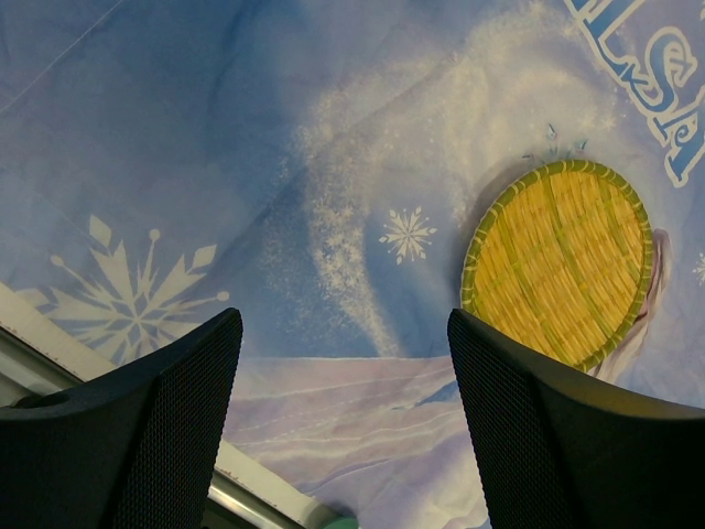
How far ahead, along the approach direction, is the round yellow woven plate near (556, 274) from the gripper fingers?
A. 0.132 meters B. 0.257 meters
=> A
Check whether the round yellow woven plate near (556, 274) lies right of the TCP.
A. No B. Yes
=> B
